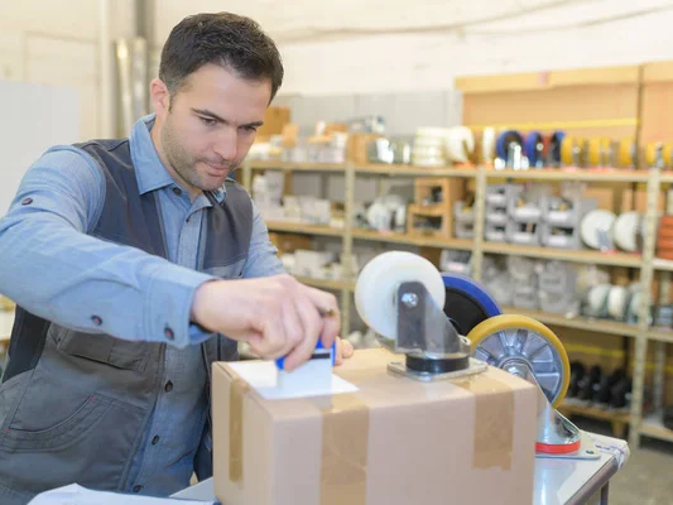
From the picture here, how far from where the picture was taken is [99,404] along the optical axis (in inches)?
49.8

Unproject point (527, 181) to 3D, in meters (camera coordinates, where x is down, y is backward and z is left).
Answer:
(-0.43, -4.44, -1.16)

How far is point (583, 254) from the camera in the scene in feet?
12.9

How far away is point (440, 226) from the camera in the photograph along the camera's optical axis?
455 centimetres

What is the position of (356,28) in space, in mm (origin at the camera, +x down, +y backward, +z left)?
(-1587, -5149, -143)

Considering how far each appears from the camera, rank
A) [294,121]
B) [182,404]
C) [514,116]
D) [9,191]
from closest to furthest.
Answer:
[182,404] < [9,191] < [514,116] < [294,121]

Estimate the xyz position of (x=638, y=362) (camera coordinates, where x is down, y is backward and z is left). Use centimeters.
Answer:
(57, -382, -157)

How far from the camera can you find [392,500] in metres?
0.93

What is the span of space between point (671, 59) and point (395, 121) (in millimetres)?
1685

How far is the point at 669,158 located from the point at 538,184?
2.61ft

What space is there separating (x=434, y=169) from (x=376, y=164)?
436mm

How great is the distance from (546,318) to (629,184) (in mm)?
904

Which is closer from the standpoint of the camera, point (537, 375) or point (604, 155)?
point (537, 375)

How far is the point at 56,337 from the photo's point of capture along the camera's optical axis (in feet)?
4.14

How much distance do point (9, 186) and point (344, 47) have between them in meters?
2.57

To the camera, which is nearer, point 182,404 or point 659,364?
point 182,404

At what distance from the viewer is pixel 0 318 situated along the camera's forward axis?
3504 mm

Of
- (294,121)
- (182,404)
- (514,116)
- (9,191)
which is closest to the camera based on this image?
(182,404)

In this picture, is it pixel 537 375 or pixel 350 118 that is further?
pixel 350 118

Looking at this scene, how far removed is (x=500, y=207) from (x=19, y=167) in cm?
267

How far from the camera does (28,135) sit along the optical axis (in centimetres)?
379

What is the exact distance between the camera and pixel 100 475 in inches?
50.7

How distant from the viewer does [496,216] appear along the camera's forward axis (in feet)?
13.8
